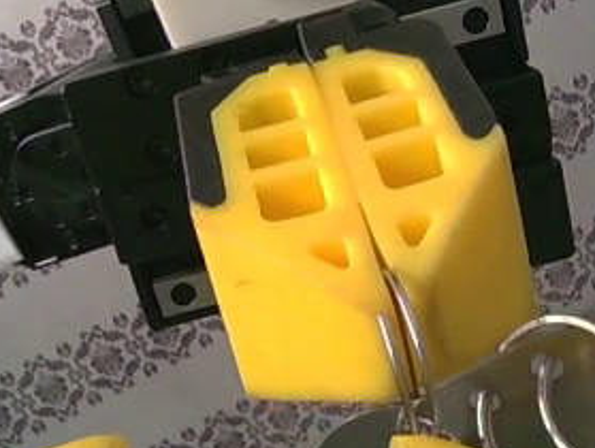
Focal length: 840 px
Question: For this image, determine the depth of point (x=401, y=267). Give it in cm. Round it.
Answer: I'd estimate 11 cm.

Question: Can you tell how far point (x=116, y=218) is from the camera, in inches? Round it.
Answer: 7 in or so.

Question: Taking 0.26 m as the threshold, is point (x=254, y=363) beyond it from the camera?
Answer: No.

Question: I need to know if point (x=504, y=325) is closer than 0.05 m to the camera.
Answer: No.

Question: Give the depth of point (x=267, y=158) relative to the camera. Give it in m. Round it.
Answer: Close to 0.14 m.

